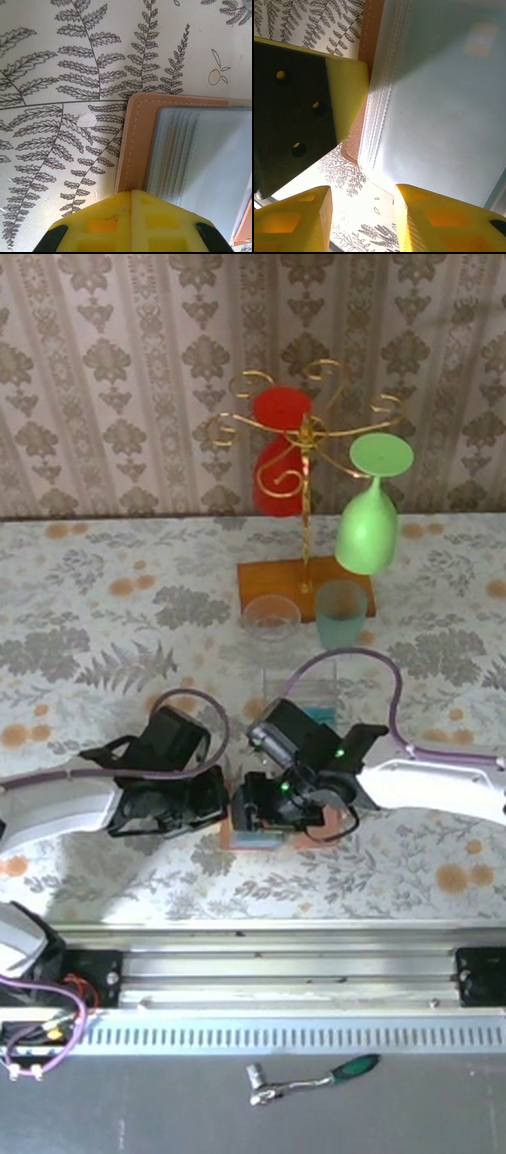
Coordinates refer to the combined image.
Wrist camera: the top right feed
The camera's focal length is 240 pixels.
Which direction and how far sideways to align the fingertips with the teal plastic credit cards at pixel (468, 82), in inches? 1.5 in to the right
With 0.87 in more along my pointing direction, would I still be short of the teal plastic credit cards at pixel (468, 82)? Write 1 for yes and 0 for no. 0
